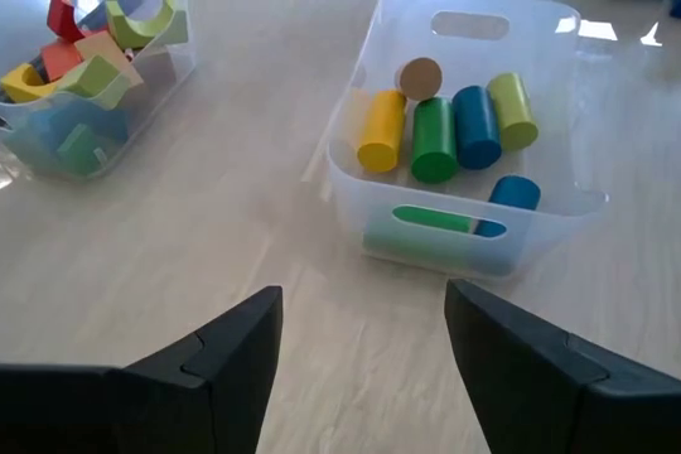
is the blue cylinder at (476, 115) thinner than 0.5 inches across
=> No.
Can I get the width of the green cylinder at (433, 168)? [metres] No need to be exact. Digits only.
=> 0.03
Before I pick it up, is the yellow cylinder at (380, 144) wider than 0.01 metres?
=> Yes.
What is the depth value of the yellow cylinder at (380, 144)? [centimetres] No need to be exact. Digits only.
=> 28
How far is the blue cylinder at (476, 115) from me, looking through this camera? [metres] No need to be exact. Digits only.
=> 0.29
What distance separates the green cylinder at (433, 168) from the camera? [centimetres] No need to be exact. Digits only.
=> 28
